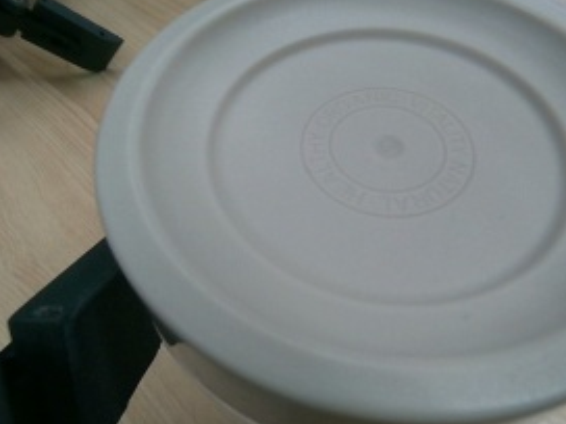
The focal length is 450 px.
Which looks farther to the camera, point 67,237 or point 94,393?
point 67,237

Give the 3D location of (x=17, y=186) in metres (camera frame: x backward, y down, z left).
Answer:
(-0.208, -0.011, 0.116)

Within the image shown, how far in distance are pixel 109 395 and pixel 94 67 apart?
0.208m

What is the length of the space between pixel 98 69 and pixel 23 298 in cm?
12.7

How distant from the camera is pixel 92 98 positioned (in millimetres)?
238

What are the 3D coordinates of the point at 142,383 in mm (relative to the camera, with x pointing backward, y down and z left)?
(-153, 57, 46)

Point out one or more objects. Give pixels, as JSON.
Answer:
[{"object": "round beige lidded container", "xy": [402, 206]}]

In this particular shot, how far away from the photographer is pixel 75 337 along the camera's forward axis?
6.5 centimetres

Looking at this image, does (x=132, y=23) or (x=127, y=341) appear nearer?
(x=127, y=341)

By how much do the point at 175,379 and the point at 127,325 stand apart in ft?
0.274

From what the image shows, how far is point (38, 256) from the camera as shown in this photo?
187 mm

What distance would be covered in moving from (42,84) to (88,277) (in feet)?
0.697

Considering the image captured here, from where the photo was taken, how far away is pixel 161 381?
15.3cm

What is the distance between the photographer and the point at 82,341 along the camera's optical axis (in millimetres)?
67

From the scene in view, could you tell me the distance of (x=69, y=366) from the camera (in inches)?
2.55

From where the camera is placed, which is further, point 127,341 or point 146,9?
point 146,9

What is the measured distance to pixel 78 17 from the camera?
223 millimetres

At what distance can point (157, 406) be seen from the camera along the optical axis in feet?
0.490
